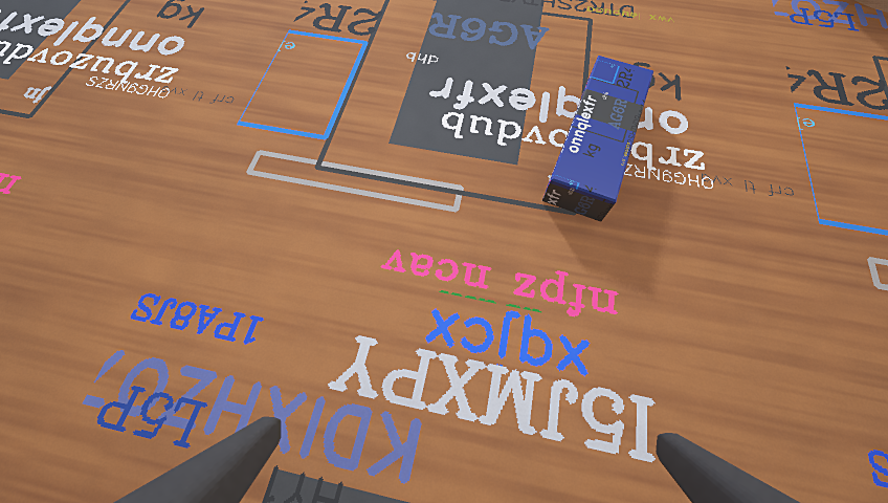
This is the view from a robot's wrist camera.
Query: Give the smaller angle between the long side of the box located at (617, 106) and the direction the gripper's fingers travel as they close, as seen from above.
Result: ~69 degrees.
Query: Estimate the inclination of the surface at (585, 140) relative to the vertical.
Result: ~90 degrees.
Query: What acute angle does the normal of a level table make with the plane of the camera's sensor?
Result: ~66 degrees.
